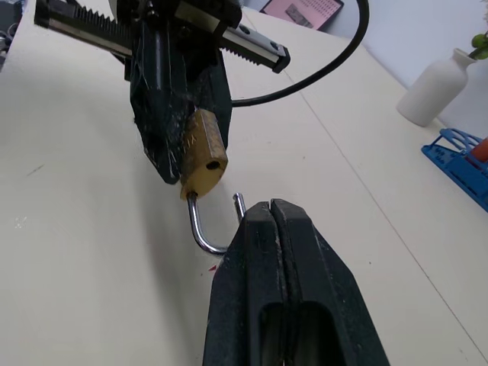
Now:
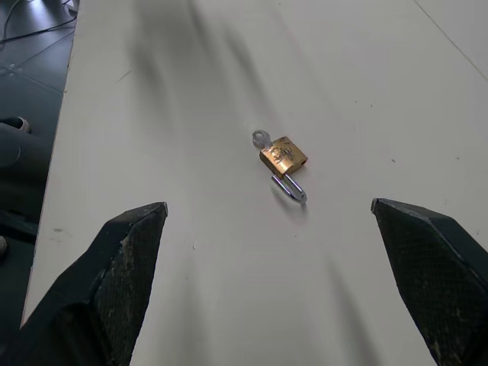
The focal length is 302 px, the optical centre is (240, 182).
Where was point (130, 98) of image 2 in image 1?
[61, 197]
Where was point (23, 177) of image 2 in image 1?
out of view
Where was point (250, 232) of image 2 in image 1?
[182, 354]
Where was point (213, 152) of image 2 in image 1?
[146, 261]
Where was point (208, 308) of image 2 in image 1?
out of view
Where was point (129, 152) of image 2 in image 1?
[53, 262]
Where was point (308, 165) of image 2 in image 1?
hidden
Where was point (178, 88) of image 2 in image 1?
[113, 188]
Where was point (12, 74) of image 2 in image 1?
out of view
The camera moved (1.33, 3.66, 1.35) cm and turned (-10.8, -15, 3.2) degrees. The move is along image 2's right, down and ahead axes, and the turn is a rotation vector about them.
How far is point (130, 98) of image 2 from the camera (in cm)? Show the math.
In image 1: (61, 197)
Lens distortion: small
With the camera's turn undone = (61, 197) rotated by (10.8, 15, -3.2) degrees = (154, 148)
Disparity in y = 148 - 98 = 50 px
Pixels from centre = 148 - 182 = -34 px
Depth = (focal length * move down - pixels from centre * move ahead) / disparity = (302 * 3.66 - (-34) * 1.35) / 50 = (1105.32 - (-45.9)) / 50 = 1151.22 / 50 = 23.0 cm
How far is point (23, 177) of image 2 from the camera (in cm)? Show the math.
In image 1: out of view, so can't triangulate
Depth ~ 33.7 cm
